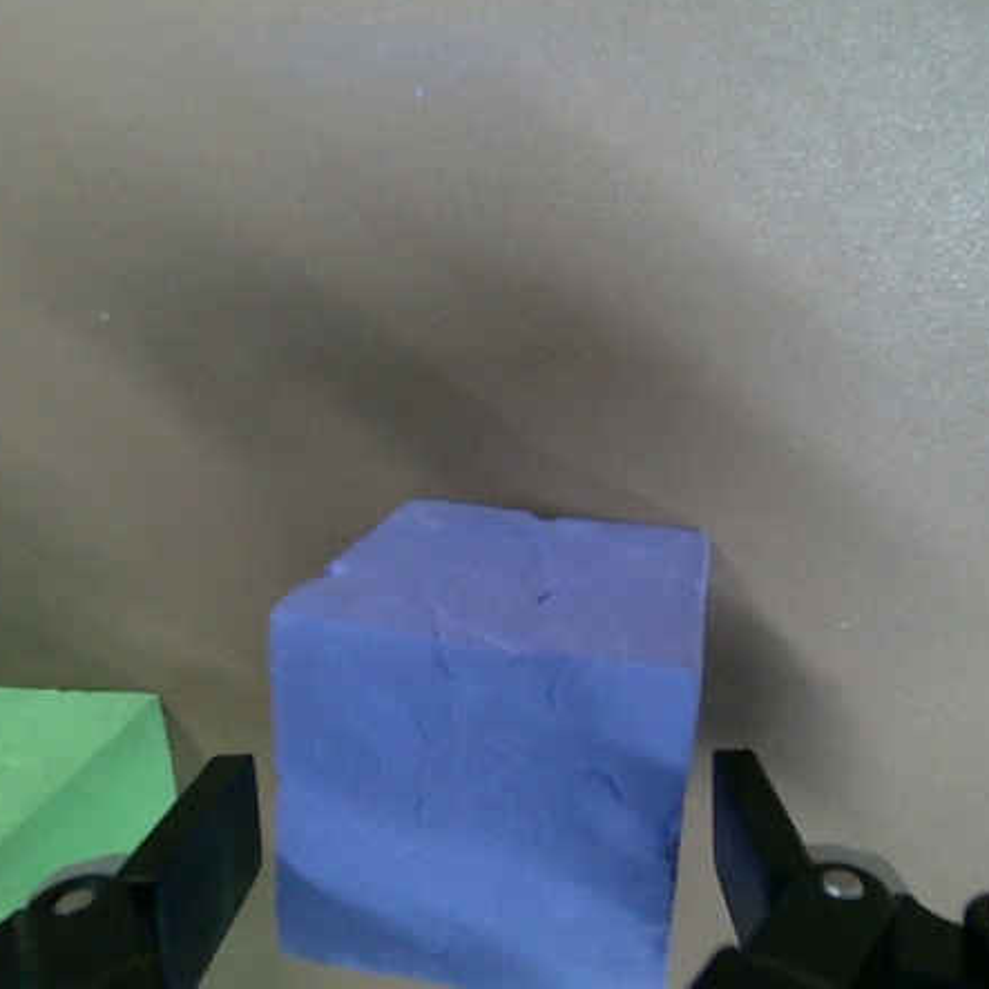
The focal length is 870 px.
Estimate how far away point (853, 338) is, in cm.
14.9
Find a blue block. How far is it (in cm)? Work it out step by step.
Pixel: (485, 675)
Endpoints: (276, 725), (686, 771)
Size in pixels = √((686 - 276)² + (771 - 725)²) = 413 px
Actual size ≈ 5.8 cm
Distance = focal length · actual size / size in pixels = 870 · 5.8 / 413 = 12.2 cm
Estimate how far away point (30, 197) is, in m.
0.170
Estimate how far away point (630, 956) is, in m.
0.120
